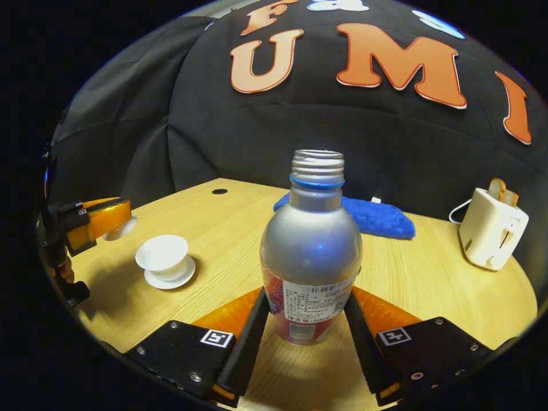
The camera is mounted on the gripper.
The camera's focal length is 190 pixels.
Operator: How far does the camera sit from the folded blue towel @ (376, 217)?
Robot: ~38.3 centimetres
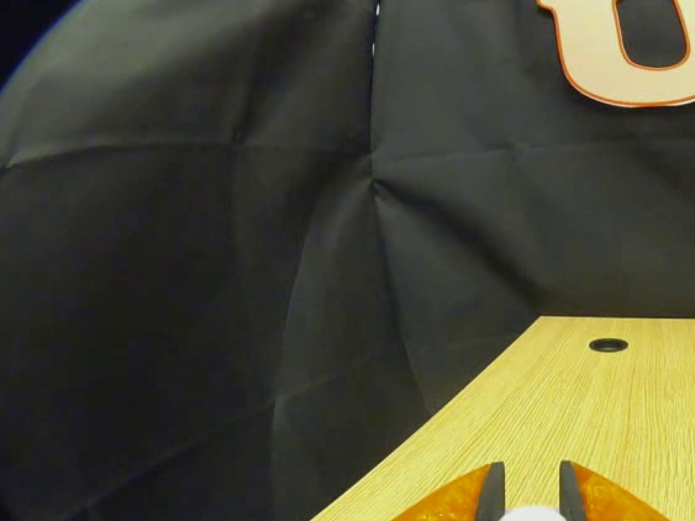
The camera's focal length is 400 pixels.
Operator: How far does the camera sit from the wooden table @ (670, 399)?
Robot: ~25.8 centimetres
